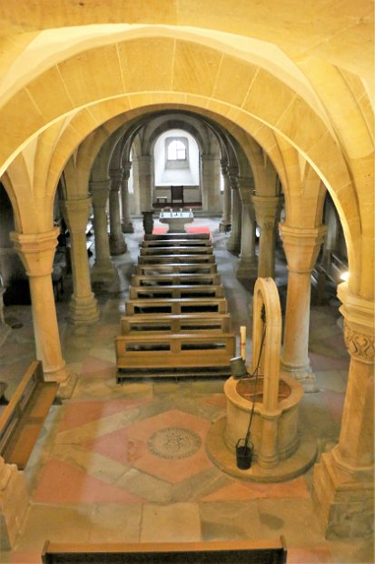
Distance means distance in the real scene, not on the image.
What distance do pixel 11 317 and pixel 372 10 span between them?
34.0 ft

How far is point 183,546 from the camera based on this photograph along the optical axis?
124 inches

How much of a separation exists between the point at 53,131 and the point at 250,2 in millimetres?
5117

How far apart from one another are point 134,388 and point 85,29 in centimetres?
556

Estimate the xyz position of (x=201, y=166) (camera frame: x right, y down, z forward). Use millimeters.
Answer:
(677, -5752, 24656)

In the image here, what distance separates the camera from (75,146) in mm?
7168

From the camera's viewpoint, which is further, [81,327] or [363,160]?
[81,327]

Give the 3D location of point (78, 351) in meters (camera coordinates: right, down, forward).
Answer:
(-2.06, 1.32, 9.40)

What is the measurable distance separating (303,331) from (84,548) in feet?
17.9

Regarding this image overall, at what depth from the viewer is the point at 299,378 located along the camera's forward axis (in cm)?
792

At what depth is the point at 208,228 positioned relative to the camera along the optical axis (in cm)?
1969

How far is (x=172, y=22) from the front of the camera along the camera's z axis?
2420 mm

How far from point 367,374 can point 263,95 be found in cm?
279

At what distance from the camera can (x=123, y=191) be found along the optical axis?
62.3 ft

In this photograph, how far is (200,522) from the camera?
17.3 ft

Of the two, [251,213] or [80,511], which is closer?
[80,511]

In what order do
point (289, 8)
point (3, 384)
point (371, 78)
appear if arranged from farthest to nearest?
point (3, 384) → point (371, 78) → point (289, 8)

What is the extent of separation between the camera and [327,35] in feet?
7.63

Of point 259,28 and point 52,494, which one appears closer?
point 259,28

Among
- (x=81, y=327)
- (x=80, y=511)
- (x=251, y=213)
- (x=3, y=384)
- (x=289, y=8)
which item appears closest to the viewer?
(x=289, y=8)

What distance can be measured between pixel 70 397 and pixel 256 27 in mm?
6513

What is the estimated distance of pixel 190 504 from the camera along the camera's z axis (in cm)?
552

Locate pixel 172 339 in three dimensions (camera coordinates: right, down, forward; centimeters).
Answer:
(-25, 92, 788)
